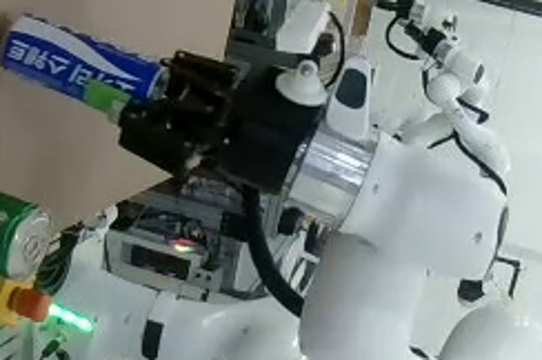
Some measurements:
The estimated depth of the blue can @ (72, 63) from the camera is 0.629 meters.
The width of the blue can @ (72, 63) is 0.051 meters.
